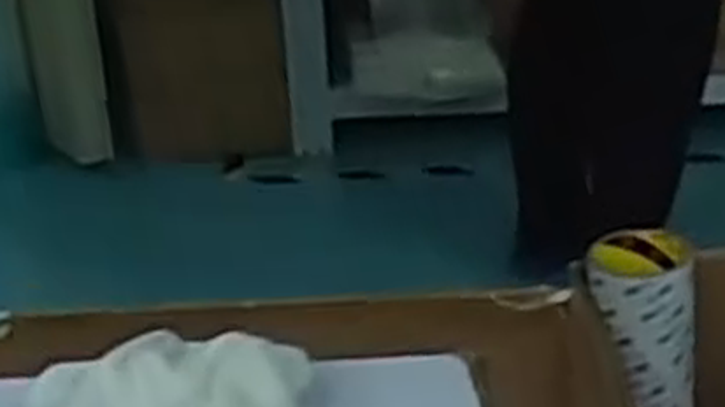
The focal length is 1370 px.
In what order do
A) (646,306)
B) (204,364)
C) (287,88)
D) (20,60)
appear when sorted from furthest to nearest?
(287,88) → (20,60) → (646,306) → (204,364)

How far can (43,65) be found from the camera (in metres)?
2.27

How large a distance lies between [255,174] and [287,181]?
0.08 m

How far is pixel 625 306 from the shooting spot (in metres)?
1.14

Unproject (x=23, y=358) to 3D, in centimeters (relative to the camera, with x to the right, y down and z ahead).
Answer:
(-28.1, 13.0, 117.0)

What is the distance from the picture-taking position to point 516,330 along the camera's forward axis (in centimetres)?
112.9

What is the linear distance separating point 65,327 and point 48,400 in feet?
2.77

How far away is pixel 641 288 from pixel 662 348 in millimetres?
56

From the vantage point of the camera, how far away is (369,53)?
2.96 meters

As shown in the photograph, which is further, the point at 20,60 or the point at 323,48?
the point at 323,48

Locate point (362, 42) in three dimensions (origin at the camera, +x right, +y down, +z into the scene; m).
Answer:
(0.001, -0.336, 2.905)

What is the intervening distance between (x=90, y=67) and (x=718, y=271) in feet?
4.46

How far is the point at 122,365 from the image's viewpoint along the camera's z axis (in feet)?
1.17

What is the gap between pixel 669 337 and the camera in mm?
1142

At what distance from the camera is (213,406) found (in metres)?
0.34

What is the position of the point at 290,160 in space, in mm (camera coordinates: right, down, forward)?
(-150, -90, 2926)

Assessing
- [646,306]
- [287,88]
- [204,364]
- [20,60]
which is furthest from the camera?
[287,88]

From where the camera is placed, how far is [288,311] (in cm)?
117.5

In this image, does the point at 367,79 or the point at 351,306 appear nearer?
the point at 351,306

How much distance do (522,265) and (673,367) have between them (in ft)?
5.32

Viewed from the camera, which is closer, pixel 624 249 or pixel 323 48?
pixel 624 249

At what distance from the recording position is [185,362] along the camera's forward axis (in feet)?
1.18

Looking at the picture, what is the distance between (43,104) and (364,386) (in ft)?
7.04
